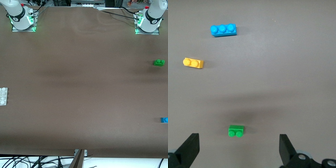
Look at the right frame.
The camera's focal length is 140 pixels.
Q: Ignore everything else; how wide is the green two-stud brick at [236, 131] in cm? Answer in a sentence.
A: The estimated width of the green two-stud brick at [236, 131] is 4.5 centimetres.
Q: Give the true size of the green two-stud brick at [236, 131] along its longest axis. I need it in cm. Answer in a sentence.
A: Tip to tip, the green two-stud brick at [236, 131] measures about 6.3 centimetres.
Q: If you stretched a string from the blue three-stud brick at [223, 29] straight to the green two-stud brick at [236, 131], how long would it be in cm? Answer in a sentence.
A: The blue three-stud brick at [223, 29] and the green two-stud brick at [236, 131] are 40.7 centimetres apart.
